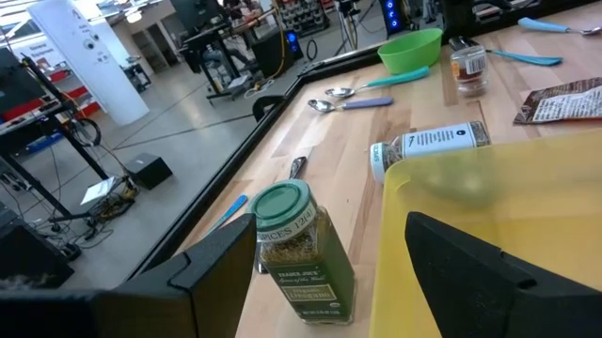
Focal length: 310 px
[INFO] far object the spice jar located at 468,59 vs the green-lidded jar located at 304,258: the spice jar
[INFO] the green-lidded jar located at 304,258 / the spice jar located at 468,59 distance: 14 inches
